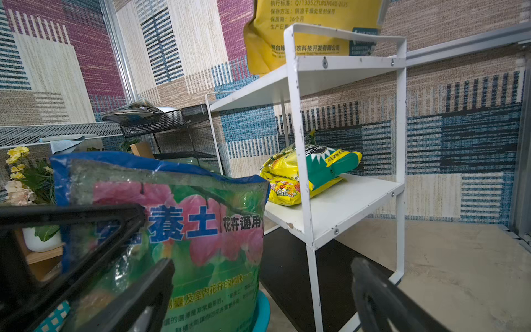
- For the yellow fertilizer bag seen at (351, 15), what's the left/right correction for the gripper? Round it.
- Best guess: 10 cm to the right.
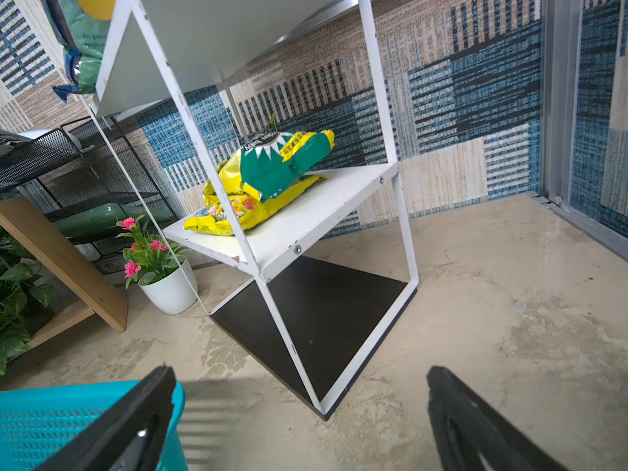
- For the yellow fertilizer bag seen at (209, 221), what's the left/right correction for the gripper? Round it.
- Best guess: 10 cm to the left.
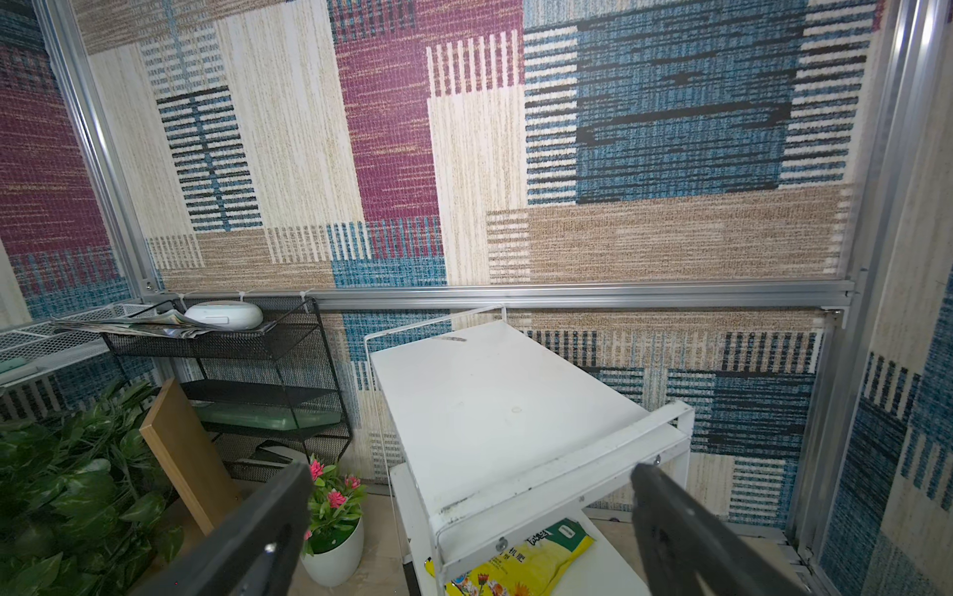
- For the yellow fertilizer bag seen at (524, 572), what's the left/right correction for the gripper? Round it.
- Best guess: 5 cm to the right.
